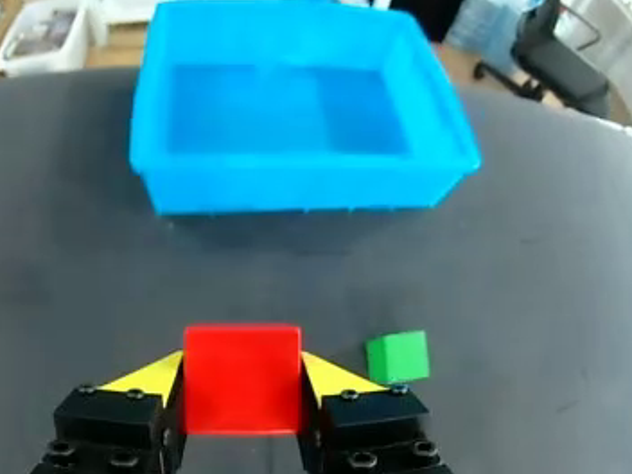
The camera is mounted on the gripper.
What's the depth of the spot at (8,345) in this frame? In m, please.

0.187 m

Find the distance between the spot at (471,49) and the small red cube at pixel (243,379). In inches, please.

77.7 in

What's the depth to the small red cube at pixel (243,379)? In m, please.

0.105 m

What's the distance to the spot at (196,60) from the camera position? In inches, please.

11.9 in

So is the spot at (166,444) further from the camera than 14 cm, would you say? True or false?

false

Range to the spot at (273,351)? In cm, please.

11.0 cm

